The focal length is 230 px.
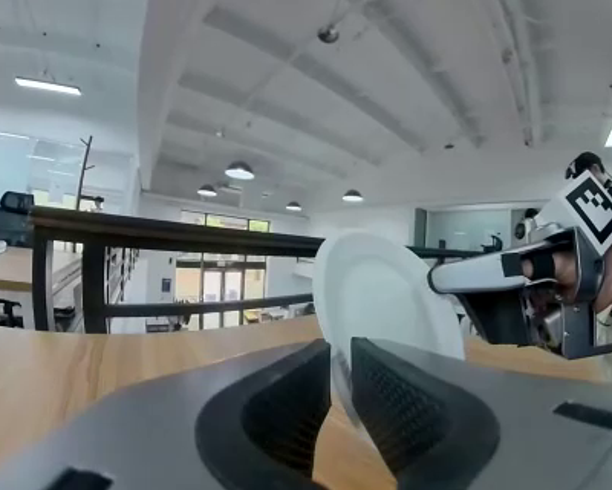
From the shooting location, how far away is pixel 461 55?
89.00 inches

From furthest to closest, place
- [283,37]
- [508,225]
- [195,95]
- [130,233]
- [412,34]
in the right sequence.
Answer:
[508,225] > [195,95] > [283,37] > [412,34] > [130,233]

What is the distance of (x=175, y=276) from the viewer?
822.9cm

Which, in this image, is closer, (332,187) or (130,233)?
(130,233)

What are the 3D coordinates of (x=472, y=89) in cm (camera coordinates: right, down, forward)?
(283.0, -273.0, 289.4)

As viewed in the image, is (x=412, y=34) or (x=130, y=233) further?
(x=412, y=34)

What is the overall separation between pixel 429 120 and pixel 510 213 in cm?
364.0

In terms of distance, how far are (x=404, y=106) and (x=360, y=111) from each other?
3.142 ft

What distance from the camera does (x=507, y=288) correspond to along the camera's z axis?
14.5 centimetres

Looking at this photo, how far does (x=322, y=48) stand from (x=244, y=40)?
46.17 inches

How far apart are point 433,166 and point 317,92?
12.747 ft

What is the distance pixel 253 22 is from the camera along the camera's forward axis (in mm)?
2452

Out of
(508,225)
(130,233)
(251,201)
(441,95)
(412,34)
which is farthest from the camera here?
(251,201)

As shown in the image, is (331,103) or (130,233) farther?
(331,103)

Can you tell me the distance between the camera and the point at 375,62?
295.1 centimetres

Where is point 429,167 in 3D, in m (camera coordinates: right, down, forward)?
(3.470, -2.198, 5.775)

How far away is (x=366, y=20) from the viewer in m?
2.068

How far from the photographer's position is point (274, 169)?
23.981ft

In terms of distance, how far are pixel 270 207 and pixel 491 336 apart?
7870mm

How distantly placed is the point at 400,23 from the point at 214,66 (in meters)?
3.117

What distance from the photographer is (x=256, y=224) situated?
7.728 metres

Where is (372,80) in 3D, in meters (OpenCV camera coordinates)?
(1.101, -2.931, 3.422)

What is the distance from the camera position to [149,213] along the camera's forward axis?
6.963m
